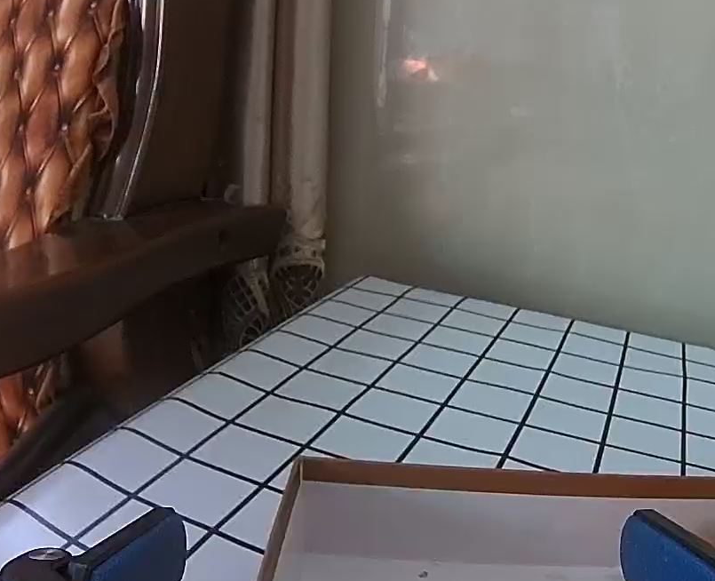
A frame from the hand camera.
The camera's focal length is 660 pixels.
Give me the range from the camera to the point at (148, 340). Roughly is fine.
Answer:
50 centimetres.
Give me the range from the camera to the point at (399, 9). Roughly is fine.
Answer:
58 centimetres.
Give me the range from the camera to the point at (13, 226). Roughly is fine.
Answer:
51 centimetres.
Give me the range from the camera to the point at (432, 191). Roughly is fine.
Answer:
62 centimetres.
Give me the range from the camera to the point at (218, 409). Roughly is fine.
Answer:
37 centimetres.
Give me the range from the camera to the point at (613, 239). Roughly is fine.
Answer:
55 centimetres.
